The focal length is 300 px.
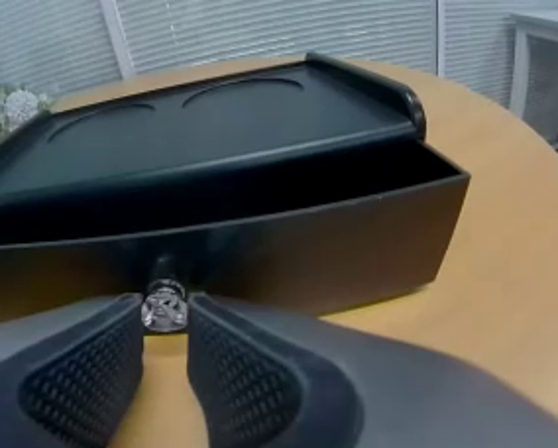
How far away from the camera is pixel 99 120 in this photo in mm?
165

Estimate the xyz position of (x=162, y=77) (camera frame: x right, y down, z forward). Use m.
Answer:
(-0.261, -0.346, 0.610)

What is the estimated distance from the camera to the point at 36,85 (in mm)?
607

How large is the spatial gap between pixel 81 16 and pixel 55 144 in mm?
751

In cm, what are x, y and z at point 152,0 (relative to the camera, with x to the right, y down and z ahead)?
(-29.8, -59.1, 59.6)

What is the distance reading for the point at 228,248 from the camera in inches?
4.52

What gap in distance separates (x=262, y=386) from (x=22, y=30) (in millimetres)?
982

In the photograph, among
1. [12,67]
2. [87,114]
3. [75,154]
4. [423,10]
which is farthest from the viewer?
[423,10]

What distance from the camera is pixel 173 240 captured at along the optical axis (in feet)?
0.352

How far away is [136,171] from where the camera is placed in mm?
109

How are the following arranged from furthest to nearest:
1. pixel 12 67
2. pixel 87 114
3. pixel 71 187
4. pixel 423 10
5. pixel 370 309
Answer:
1. pixel 423 10
2. pixel 12 67
3. pixel 87 114
4. pixel 370 309
5. pixel 71 187

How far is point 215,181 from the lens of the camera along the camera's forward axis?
11.5cm

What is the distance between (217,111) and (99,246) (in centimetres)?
10.0

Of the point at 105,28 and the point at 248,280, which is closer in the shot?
the point at 248,280

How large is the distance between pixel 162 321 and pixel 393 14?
107.4 cm

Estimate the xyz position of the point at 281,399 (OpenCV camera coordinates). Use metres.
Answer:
(0.003, 0.044, 0.075)

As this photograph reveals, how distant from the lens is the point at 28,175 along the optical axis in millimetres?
110

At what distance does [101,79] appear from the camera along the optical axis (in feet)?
2.206

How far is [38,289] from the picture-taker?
103 mm

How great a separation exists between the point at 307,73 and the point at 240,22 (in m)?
0.689

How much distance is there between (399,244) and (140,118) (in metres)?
0.154

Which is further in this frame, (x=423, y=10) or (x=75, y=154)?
(x=423, y=10)

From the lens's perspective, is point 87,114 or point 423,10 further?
point 423,10
